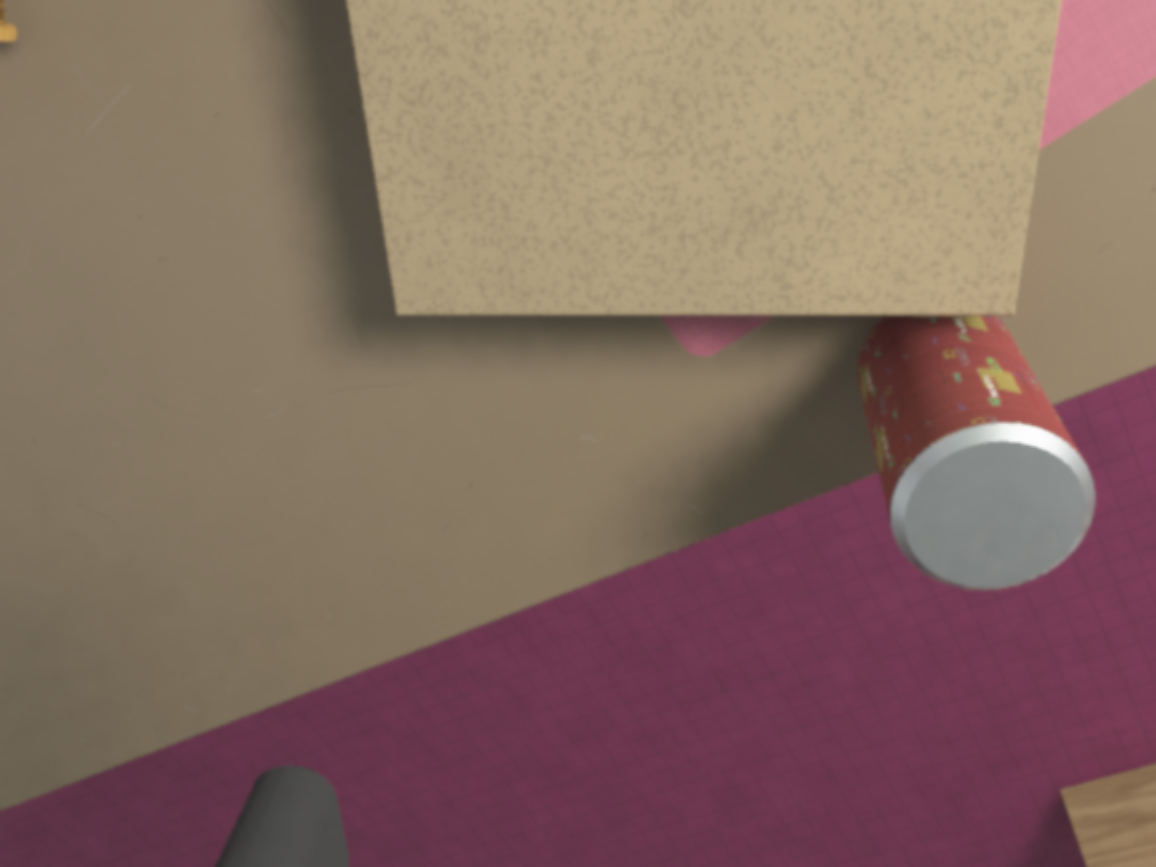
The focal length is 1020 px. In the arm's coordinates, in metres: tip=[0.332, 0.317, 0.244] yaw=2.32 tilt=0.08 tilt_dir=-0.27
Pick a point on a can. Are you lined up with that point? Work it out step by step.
Can: pixel (970, 452)
Spot straight below the gripper: (745, 179)
Offset right in the image ≈ 0.073 m
Offset up in the image ≈ -0.070 m
Image right, in the arm's axes = (cos(yaw), sin(yaw)) = (cos(2.32), sin(2.32)) = (-0.681, 0.732)
Image up, in the arm's axes = (-sin(yaw), cos(yaw)) = (-0.732, -0.681)
Move = offset right × image right + offset up × image up = 0.073 × (-0.681, 0.732) + (-0.070) × (-0.732, -0.681) = (0.002, 0.101) m
Target = tip + move = (0.332, 0.317) + (0.002, 0.101) = (0.334, 0.418) m
Length of the move = √(0.002² + 0.101²) = 0.101 m
Lined up (within 0.02 m)? 0.101 ≥ 0.02, so no
